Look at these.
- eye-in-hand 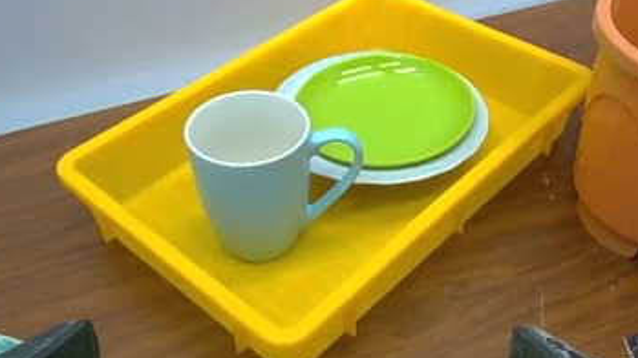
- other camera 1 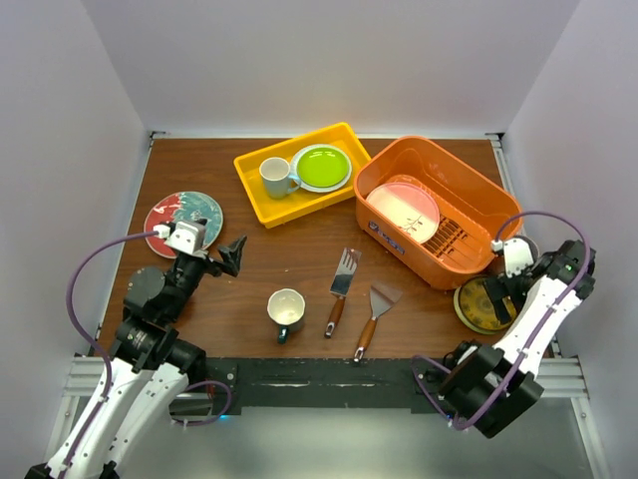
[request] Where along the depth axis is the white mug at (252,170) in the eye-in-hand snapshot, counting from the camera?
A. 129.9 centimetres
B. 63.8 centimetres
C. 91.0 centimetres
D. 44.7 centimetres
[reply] D.
